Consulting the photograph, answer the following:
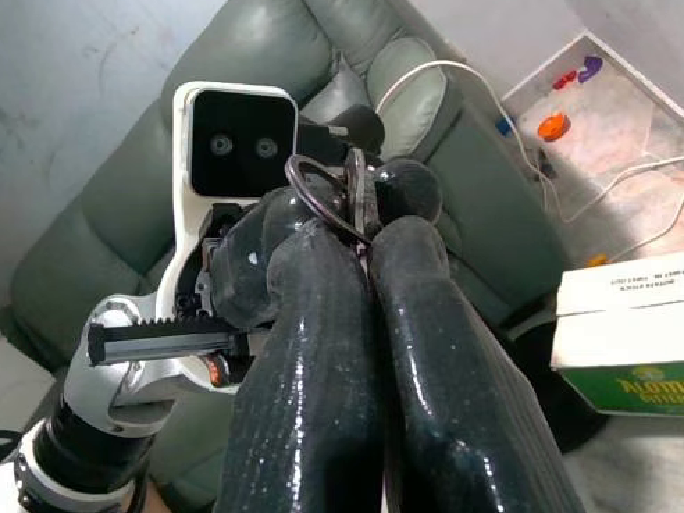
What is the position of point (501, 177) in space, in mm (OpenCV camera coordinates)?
(264, -132, 926)

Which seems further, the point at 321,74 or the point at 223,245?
the point at 321,74

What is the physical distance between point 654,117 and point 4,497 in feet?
3.994

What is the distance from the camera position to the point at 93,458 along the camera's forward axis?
1.020 ft

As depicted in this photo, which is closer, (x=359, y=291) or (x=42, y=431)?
(x=359, y=291)

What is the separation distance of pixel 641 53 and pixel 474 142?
0.394 meters

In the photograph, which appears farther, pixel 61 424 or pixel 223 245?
pixel 61 424

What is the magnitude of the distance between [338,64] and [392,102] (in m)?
0.283

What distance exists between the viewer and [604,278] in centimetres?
87.8

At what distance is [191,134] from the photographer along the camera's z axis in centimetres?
20.8

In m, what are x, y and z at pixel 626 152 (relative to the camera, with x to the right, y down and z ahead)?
(0.575, -0.211, 1.127)

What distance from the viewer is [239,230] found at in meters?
0.158

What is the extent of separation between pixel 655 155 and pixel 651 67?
0.544 feet

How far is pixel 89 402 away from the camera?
0.971ft

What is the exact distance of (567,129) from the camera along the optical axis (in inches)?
50.83

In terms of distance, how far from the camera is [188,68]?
3.975 ft

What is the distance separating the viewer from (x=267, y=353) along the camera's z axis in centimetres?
6.7

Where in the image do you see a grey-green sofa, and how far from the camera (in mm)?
[353, 59], 1146 mm
